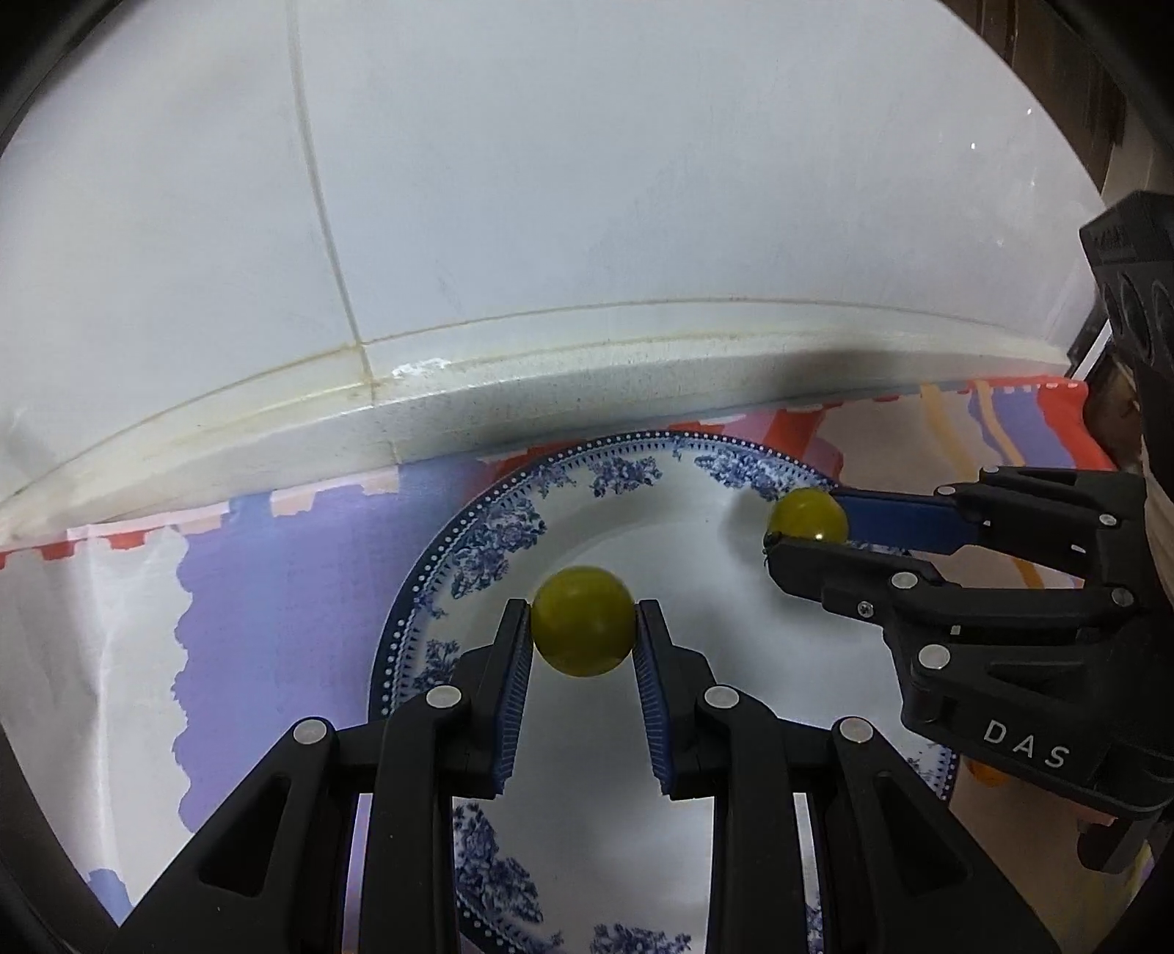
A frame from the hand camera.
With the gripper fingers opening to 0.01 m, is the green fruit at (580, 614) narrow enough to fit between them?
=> No.
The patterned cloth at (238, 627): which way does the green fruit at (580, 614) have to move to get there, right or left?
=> Left.
